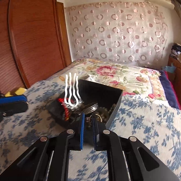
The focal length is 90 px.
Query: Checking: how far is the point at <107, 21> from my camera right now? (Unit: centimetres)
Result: Approximately 135.0 cm
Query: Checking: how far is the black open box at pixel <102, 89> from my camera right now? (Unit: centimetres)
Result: Approximately 21.1 cm
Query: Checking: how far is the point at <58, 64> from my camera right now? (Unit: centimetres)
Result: Approximately 115.9 cm
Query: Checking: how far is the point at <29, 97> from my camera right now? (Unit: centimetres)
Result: Approximately 29.4 cm
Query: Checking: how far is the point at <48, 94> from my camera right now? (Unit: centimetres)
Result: Approximately 29.4 cm
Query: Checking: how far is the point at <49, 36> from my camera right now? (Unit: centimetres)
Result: Approximately 87.2 cm
